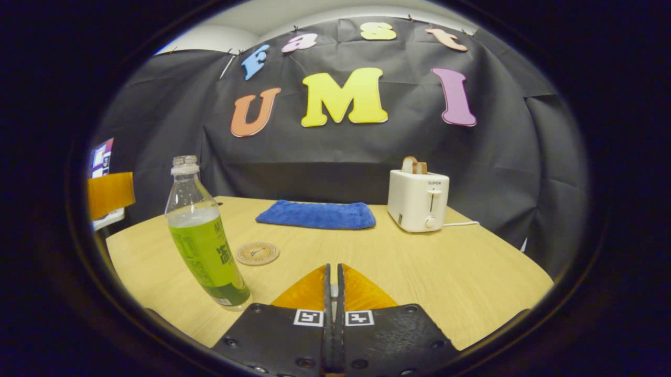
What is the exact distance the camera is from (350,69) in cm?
54.5

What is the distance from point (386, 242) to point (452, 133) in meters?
0.51

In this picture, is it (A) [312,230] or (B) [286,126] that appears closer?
(A) [312,230]

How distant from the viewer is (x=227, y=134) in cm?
73.9

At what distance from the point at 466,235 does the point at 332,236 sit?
359 mm

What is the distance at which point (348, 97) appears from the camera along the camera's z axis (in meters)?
0.58

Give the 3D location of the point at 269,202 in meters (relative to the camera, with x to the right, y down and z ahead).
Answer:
(-0.291, 0.047, 0.672)

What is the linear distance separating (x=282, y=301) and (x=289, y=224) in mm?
378

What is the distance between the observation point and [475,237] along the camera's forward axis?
0.31 m

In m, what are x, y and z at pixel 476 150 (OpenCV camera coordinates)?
(0.542, -0.189, 0.458)

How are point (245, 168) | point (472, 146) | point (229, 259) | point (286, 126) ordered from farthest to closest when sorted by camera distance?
point (245, 168), point (286, 126), point (472, 146), point (229, 259)

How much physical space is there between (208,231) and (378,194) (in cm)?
58.1

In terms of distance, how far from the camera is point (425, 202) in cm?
36.6

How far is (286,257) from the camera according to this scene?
0.28 metres

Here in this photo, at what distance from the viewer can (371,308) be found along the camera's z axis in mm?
73

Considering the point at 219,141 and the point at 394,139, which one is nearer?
the point at 394,139

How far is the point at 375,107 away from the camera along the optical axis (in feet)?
1.82

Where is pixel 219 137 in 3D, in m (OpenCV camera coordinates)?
(-0.681, -0.365, 0.743)

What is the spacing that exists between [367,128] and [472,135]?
425 millimetres

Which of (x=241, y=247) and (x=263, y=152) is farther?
(x=263, y=152)

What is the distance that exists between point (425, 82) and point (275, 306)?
79.4 centimetres

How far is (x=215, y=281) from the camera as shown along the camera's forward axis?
0.370 feet

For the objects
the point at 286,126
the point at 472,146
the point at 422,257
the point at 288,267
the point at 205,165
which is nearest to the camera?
the point at 288,267
